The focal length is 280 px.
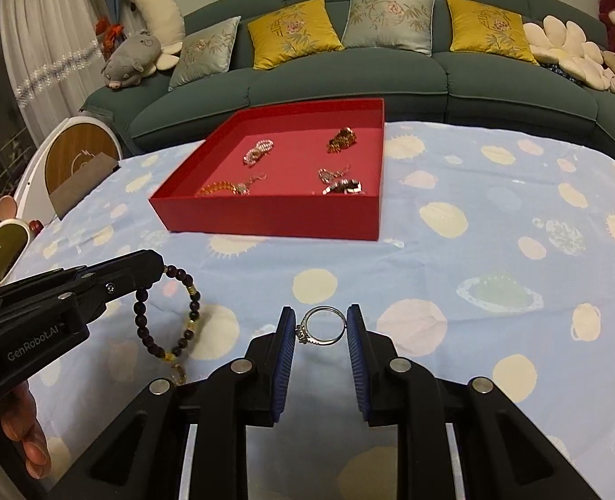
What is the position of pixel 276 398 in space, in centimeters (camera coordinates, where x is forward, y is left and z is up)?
(7.1, 0.9, -4.3)

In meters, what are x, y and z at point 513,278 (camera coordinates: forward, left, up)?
(0.171, -0.162, -0.024)

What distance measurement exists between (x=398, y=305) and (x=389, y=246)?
56 mm

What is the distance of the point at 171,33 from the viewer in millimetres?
1218

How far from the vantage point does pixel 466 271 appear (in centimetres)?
18.8

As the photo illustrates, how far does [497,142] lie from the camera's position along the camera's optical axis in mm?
305

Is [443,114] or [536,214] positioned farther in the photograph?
[443,114]

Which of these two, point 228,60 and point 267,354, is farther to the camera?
point 228,60

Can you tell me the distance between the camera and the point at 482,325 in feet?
0.513

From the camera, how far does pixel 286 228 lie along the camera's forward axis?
24.2 centimetres

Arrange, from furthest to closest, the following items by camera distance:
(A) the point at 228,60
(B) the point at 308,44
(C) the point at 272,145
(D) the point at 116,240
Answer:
(A) the point at 228,60, (B) the point at 308,44, (C) the point at 272,145, (D) the point at 116,240

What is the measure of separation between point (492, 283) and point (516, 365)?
0.068 meters

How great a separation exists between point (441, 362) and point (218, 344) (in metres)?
0.156

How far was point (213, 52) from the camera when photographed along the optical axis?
3.527 ft

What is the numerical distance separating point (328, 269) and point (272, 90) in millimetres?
872

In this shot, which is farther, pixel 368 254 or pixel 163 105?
pixel 163 105

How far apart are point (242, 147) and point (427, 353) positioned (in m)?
0.387

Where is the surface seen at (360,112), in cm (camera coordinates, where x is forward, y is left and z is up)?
(36.4, -7.7, 20.1)

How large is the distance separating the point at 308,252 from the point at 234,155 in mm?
247

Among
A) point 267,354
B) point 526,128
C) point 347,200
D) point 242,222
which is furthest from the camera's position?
point 526,128

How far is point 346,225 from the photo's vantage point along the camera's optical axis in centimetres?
22.2

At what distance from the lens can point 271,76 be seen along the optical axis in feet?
2.903

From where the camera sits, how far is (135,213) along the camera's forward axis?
352mm
